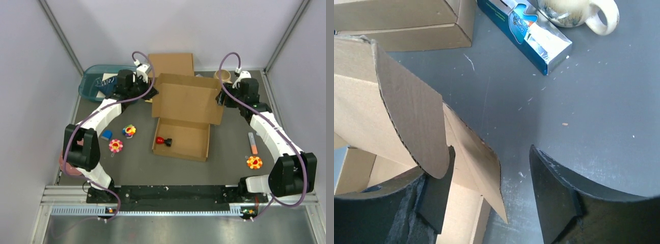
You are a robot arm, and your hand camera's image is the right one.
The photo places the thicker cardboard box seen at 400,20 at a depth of 315 millimetres.
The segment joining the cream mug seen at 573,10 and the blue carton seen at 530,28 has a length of 63 millimetres.
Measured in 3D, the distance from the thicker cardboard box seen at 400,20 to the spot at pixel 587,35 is 299 millimetres.
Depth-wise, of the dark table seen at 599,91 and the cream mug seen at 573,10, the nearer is the cream mug.
